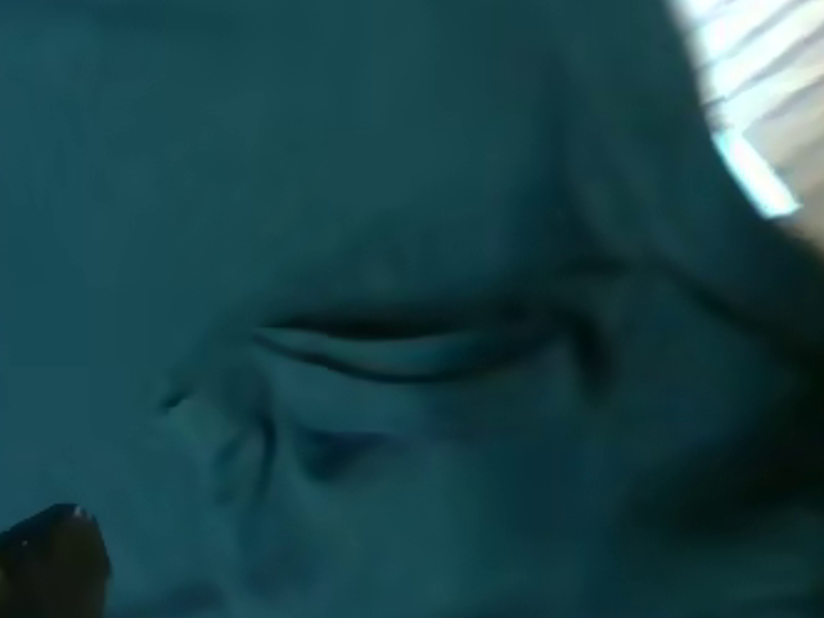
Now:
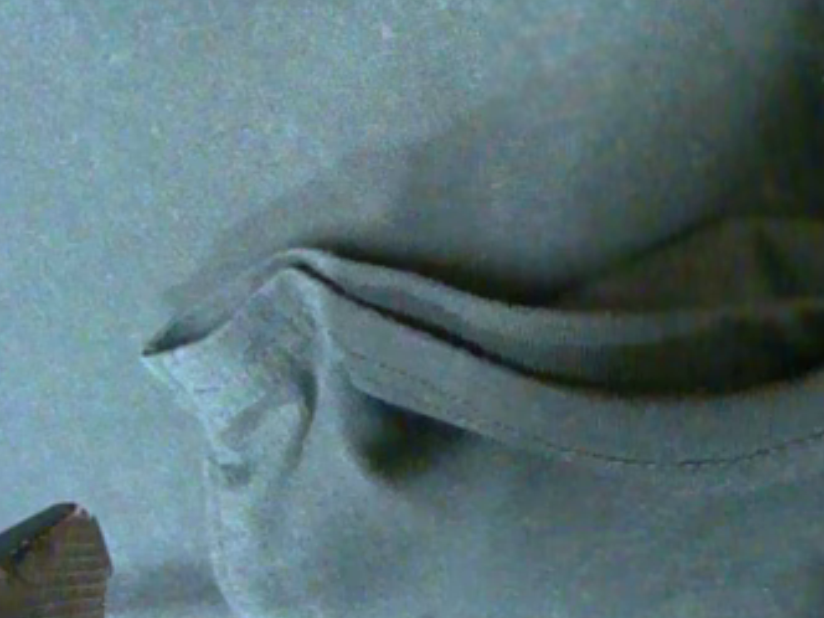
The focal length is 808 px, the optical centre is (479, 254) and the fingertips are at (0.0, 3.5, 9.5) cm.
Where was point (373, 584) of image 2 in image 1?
[326, 572]
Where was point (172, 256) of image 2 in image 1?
[174, 348]
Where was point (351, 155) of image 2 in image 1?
[286, 266]
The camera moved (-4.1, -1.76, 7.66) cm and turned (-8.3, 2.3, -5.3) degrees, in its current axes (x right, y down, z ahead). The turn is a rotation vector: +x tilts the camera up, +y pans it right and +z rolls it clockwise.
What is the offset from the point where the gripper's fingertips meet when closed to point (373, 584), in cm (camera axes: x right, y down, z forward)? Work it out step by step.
Same point in image 1: (326, 572)
Lens distortion: small
Corrected for the turn = (326, 572) rotated by (8.3, -2.3, 5.3) degrees = (277, 429)
Parallax in y = 429 - 584 = -155 px
Pixels from centre = 429 - 254 = 175 px
Depth = (focal length * move down - pixels from centre * move ahead) / parallax = (808 * (-1.76) - 175 * 7.66) / (-155) = (-1422.08 - 1340.5) / (-155) = -2762.58 / (-155) = 17.8 cm
Right of the camera = (x - centre x) * depth / focal length = (373 - 479) * 17.8 / 808 = -2.3 cm
Down from the camera = (y - centre y) * depth / focal length = (584 - 254) * 17.8 / 808 = 7.3 cm
Offset = (right, down, depth) - fingertips = (-2.3, 7.3, 17.8) - (0.0, 3.5, 9.5) = (-2.3, 3.8, 8.3) cm
Between the fingers? no
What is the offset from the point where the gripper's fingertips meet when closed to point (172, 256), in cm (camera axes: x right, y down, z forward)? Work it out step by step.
Same point in image 1: (174, 348)
Lens distortion: small
Corrected for the turn = (174, 348) rotated by (8.3, -2.3, 5.3) degrees = (136, 201)
Parallax in y = 201 - 256 = -55 px
Pixels from centre = 201 - 254 = -53 px
Depth = (focal length * move down - pixels from centre * move ahead) / parallax = (808 * (-1.76) - (-53) * 7.66) / (-55) = (-1422.08 - (-405.98)) / (-55) = -1016.1 / (-55) = 18.5 cm
Right of the camera = (x - centre x) * depth / focal length = (172 - 479) * 18.5 / 808 = -7.0 cm
Down from the camera = (y - centre y) * depth / focal length = (256 - 254) * 18.5 / 808 = 0.0 cm
Offset = (right, down, depth) - fingertips = (-7.0, 0.0, 18.5) - (0.0, 3.5, 9.5) = (-7.0, -3.5, 9.0) cm
Between the fingers? no
